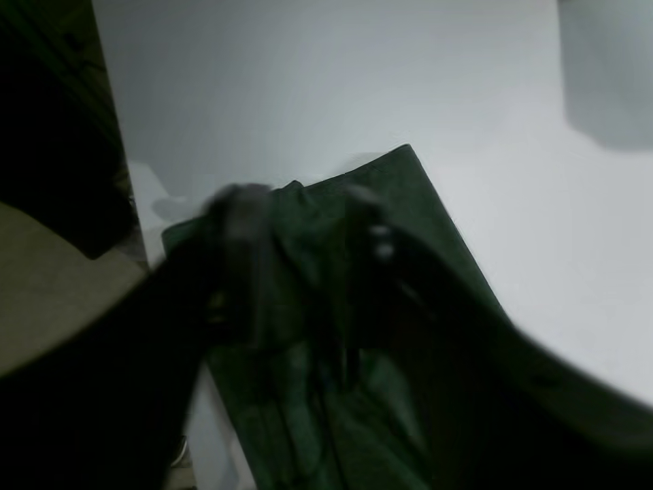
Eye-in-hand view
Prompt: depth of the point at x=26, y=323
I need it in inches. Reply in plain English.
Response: In camera coordinates, the point at x=26, y=323 has a depth of 40.3 inches.

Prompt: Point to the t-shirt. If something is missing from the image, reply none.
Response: x=411, y=197

